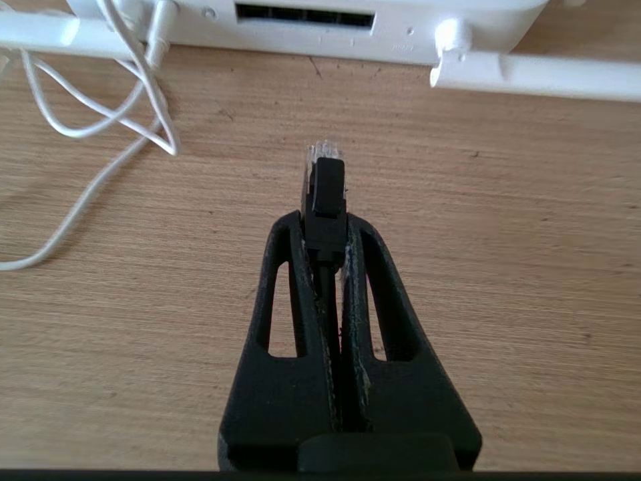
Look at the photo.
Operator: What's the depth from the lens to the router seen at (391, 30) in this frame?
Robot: 19.3 centimetres.
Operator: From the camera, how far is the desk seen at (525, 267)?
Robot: 18.5 centimetres.
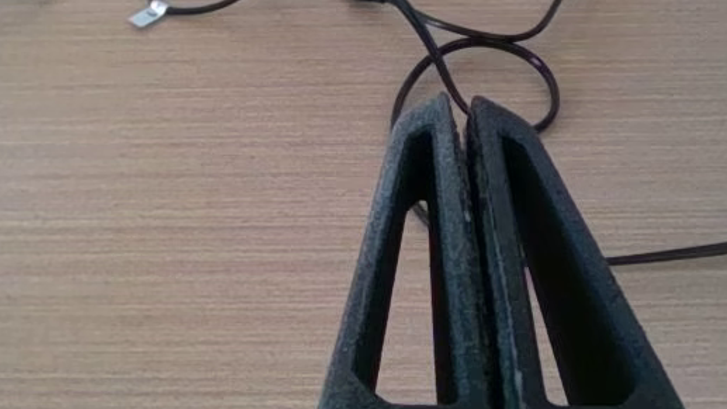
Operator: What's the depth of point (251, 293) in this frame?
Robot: 32.7 centimetres.
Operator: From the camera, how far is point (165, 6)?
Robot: 43.0 centimetres.
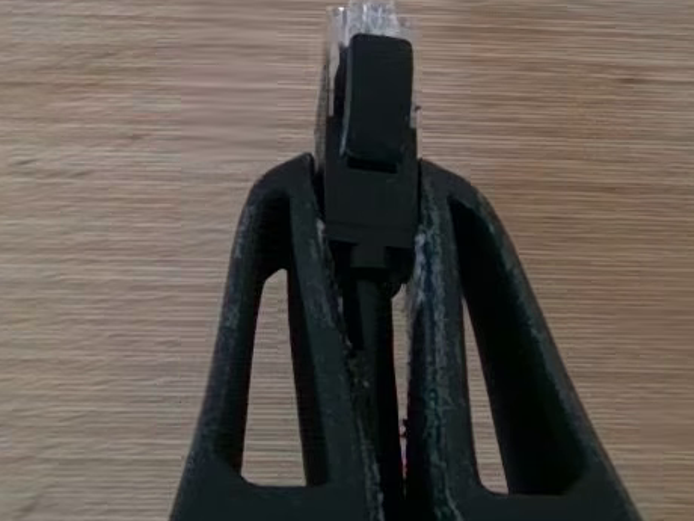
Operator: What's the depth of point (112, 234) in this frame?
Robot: 14.6 centimetres.
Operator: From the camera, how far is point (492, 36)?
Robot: 16.3 centimetres.
